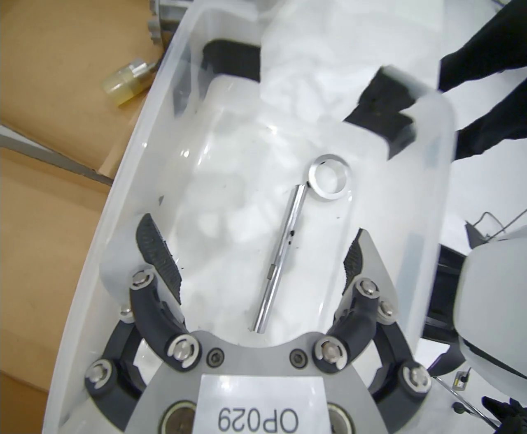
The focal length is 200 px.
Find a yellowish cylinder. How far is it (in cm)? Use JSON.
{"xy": [123, 82], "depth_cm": 17.1}
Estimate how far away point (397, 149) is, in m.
0.181
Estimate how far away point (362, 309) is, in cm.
7.4
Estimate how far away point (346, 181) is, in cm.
20.8
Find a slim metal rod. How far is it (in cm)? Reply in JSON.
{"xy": [280, 255], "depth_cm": 20.2}
